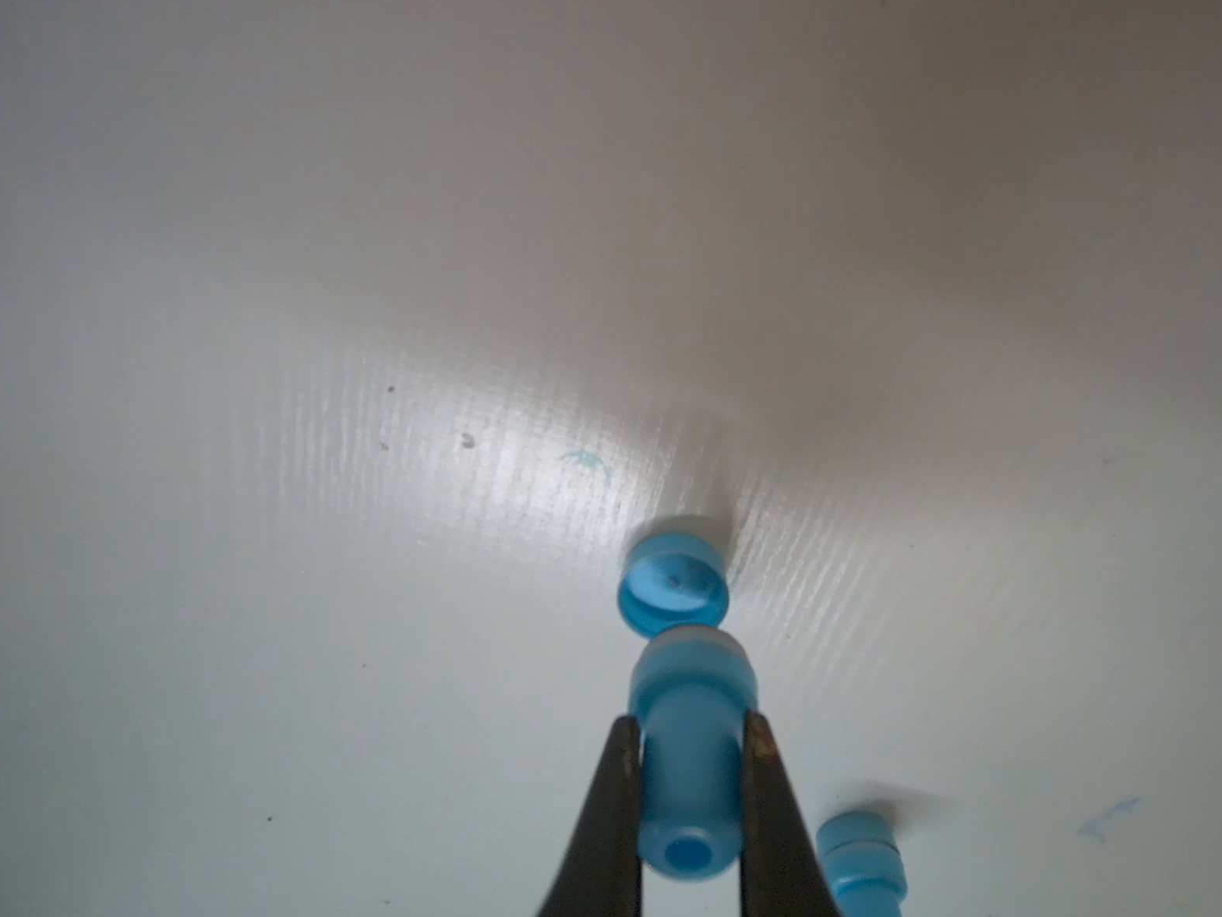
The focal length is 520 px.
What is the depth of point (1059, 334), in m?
0.107
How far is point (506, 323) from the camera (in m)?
0.100
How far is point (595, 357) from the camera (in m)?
0.104
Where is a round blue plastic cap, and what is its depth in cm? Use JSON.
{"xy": [675, 592], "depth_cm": 12.0}
